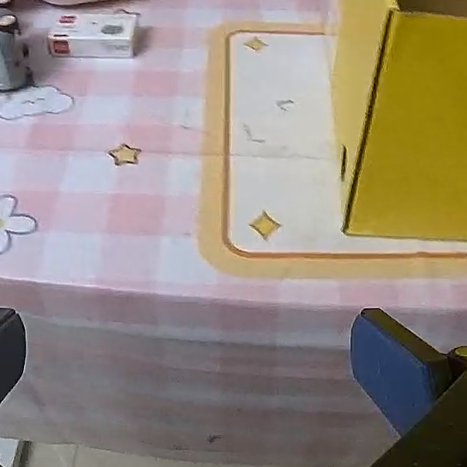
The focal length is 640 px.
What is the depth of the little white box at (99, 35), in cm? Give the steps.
Real size ≈ 6.1 cm
Edges: (46, 35), (140, 35)
Apparent size = 140 − 46 = 94 px
Distance = focal length × real size / apparent size = 640 × 6.1 / 94 = 41.5 cm
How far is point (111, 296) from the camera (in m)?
0.274
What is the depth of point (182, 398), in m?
0.322
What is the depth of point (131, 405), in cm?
33.5
